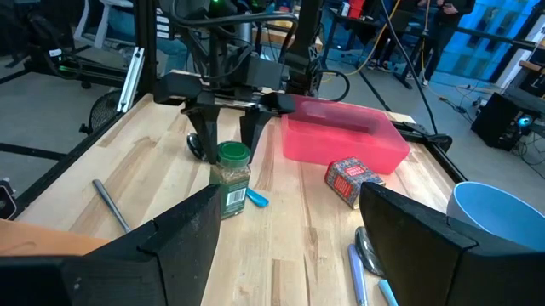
Advance the TCP 100 mm along its approach direction: would it remain short of the green-lidded spice jar at 230,171?
(A) No (B) Yes
B

For alignment with the green-lidded spice jar at 230,171, would you move the gripper left or right?
(A) right (B) left
B

teleop check: sideways distance from claw to the green lid at 233,152?
(A) right 58 mm (B) left 58 mm
B

What's the remaining forward stroke to the green lid at 233,152?
(A) 234 mm (B) 817 mm (C) 437 mm
A

